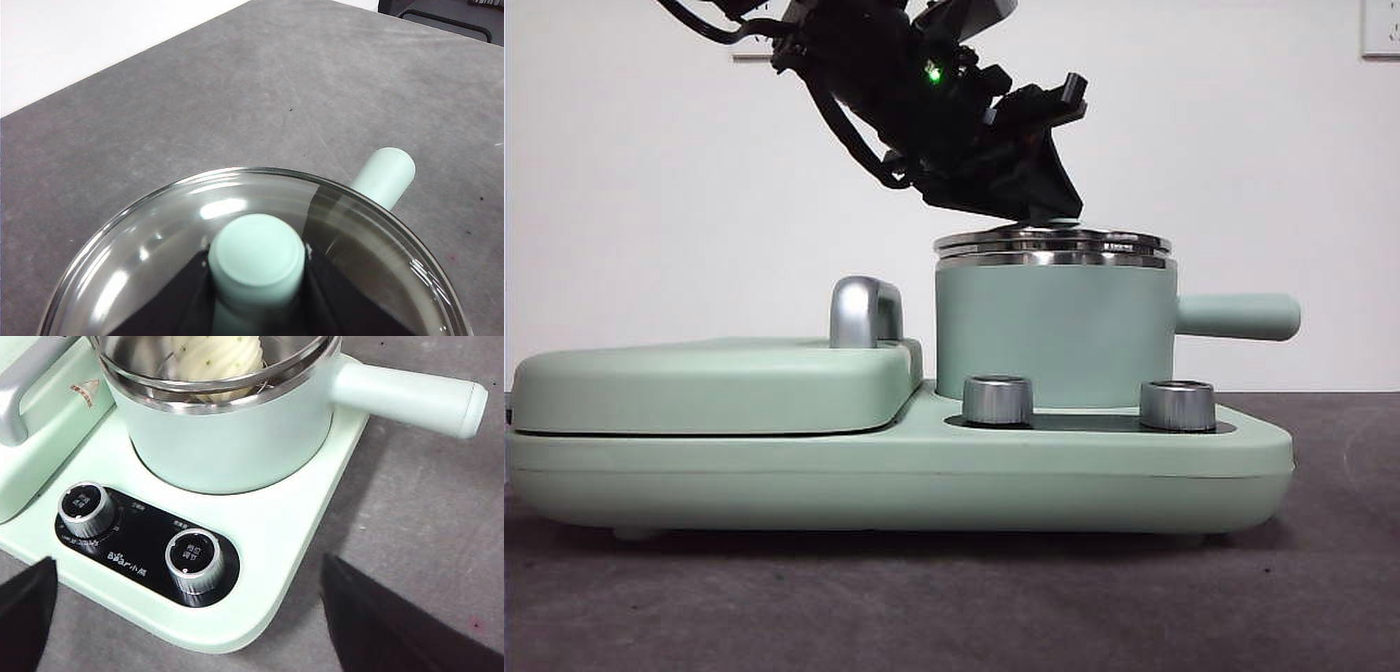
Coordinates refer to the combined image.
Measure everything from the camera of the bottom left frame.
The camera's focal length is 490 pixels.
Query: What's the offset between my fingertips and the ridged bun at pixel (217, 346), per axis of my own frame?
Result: right 1.9 cm, up 2.3 cm, forward 21.5 cm
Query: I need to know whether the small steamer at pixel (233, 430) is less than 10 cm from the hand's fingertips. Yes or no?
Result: no
